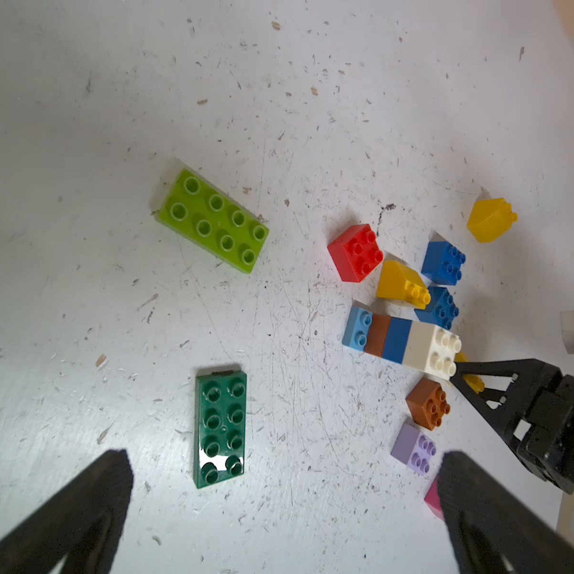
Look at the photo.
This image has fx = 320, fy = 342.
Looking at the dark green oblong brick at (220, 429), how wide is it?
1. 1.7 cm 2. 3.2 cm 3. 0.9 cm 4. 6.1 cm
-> 2.
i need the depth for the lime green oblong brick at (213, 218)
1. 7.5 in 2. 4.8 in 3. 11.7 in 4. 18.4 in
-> 1.
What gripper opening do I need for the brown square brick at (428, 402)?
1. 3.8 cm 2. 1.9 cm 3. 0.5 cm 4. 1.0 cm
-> 1.
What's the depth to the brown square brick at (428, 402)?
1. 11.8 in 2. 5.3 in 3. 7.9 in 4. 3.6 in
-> 1.
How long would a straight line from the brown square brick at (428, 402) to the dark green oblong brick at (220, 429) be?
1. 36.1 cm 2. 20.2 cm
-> 2.
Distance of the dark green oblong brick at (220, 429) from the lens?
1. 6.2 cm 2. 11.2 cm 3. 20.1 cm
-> 3.
